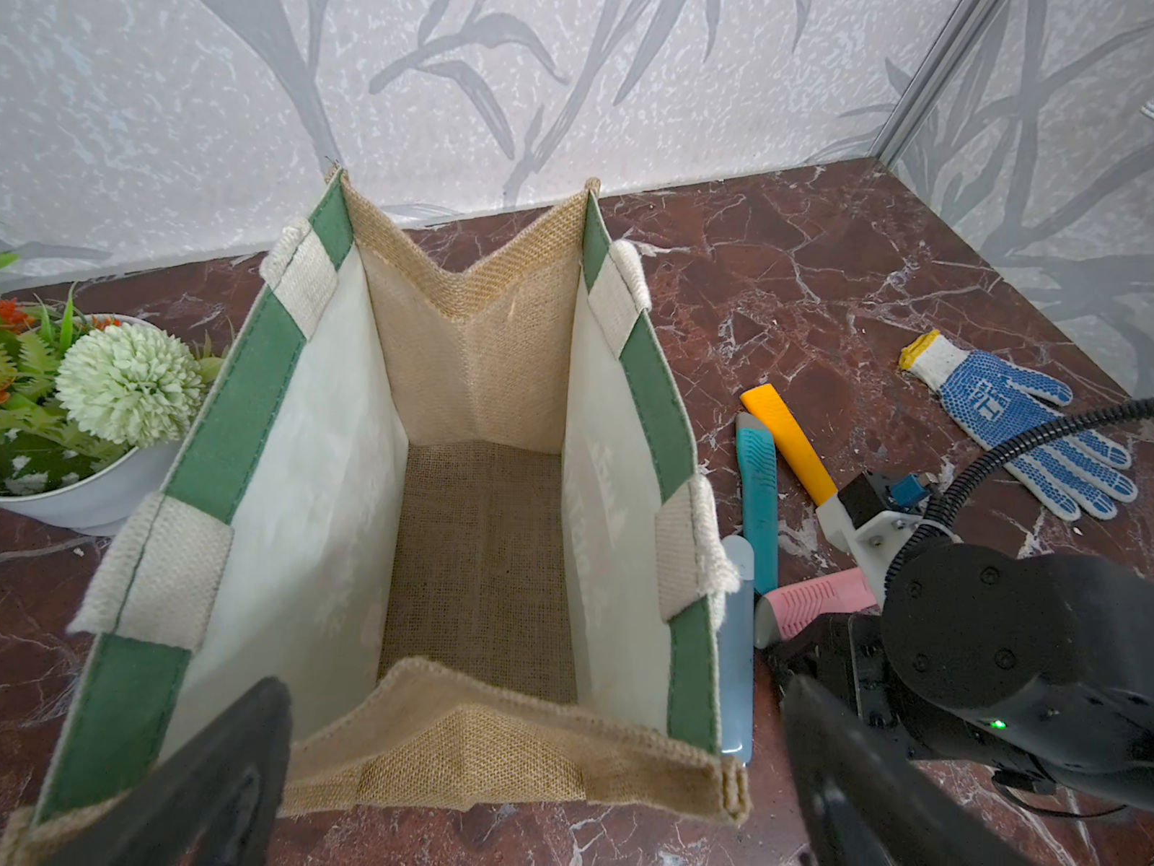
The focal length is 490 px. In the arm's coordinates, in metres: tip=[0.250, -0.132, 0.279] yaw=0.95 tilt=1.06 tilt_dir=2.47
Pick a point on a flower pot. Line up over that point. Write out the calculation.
Flower pot: at (90, 506)
Going straight down, the gripper lands at: (504, 754)
Offset right in the picture ~ -0.252 m
Offset up in the picture ~ 0.114 m
Picture right, in the arm's axes = (cos(yaw), sin(yaw)) = (cos(0.95), sin(0.95)) = (0.582, 0.813)
Picture up, in the arm's axes = (-sin(yaw), cos(yaw)) = (-0.813, 0.582)
Move = offset right * picture right + offset up * picture up = -0.252 * (0.582, 0.813) + 0.114 * (-0.813, 0.582) = (-0.239, -0.139) m
Target = tip + move = (0.250, -0.132) + (-0.239, -0.139) = (0.011, -0.271) m
Length of the move = sqrt((-0.239)**2 + (-0.139)**2) = 0.276 m
Lined up to begin with (within 0.02 m)? 0.276 >= 0.02, so no
